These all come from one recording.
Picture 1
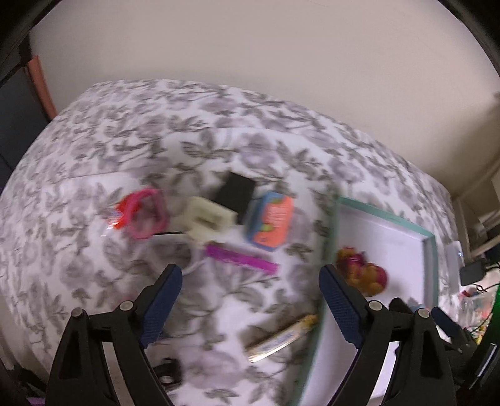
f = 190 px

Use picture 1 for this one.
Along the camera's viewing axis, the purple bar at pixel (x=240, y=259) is 19.9 centimetres out.
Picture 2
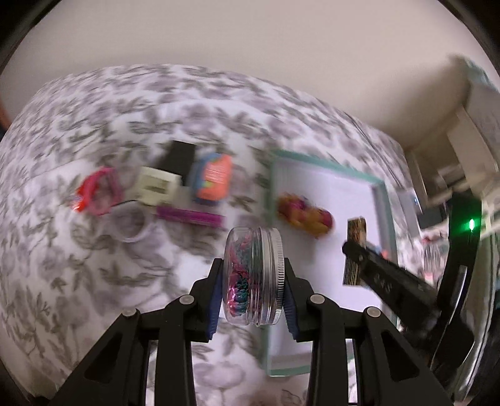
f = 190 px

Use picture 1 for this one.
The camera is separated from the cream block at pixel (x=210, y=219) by 20.8 centimetres.
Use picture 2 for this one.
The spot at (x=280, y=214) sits 24.8 centimetres from the camera.
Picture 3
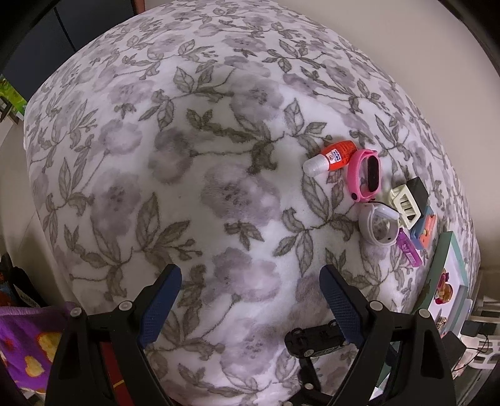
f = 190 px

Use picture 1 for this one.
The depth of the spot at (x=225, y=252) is 20.0 centimetres.
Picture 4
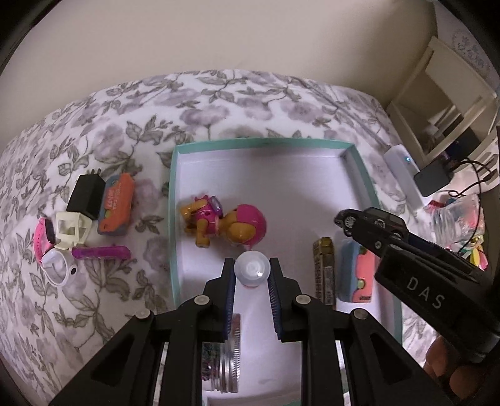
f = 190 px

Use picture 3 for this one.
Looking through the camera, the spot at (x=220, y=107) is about 19.3 centimetres away.
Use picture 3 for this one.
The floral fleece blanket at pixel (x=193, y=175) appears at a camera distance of 17.8 centimetres.
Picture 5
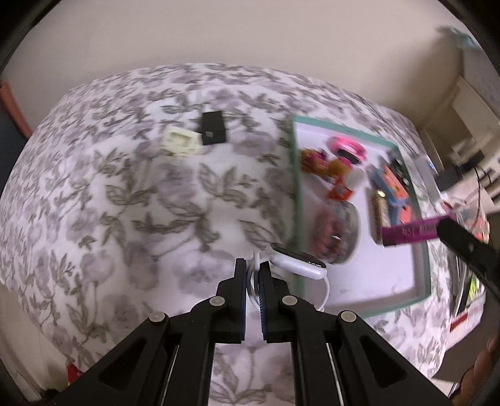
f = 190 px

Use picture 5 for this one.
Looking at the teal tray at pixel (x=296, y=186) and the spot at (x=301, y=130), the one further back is the spot at (x=301, y=130).
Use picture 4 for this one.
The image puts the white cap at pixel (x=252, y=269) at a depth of 9.9 centimetres.
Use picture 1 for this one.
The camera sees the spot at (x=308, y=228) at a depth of 24.0 centimetres.
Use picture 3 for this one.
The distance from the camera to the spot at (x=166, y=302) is 8.9 centimetres.
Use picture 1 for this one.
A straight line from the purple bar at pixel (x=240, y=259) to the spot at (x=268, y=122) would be 25.5 centimetres long.
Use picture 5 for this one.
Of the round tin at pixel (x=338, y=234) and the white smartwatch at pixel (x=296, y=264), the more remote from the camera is the round tin.
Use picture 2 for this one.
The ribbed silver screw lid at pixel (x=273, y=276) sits 10.1 centimetres from the camera.
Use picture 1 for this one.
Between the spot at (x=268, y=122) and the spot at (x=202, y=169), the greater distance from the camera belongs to the spot at (x=268, y=122).
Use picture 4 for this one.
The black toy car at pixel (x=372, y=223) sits 12.4 centimetres from the camera.
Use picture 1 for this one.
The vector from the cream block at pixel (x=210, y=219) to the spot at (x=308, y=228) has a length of 12.5 centimetres.
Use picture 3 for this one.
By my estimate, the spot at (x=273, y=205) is 18.5 centimetres from the camera.
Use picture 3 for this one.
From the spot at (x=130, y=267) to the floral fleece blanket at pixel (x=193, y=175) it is 11.1 centimetres.
